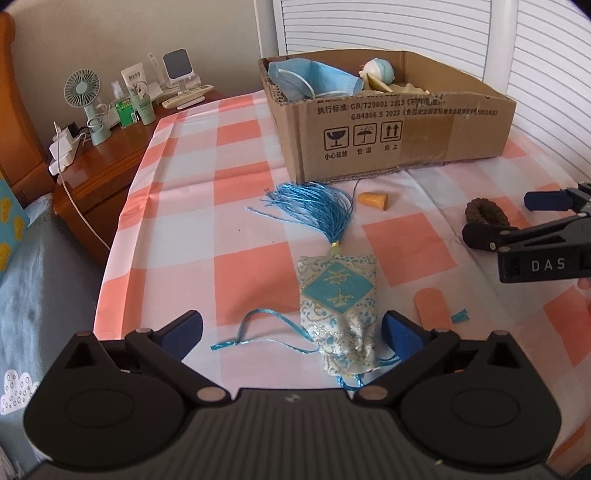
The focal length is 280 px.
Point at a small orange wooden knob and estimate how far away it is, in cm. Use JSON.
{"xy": [378, 200], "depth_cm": 20.4}
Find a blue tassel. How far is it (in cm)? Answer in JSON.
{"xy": [321, 207], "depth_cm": 21.4}
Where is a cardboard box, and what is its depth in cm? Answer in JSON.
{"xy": [366, 134], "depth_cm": 20.0}
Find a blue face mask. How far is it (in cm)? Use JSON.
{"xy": [300, 79], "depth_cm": 25.0}
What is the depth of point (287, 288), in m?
0.174
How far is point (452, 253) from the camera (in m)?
0.175
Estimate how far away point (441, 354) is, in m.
0.073
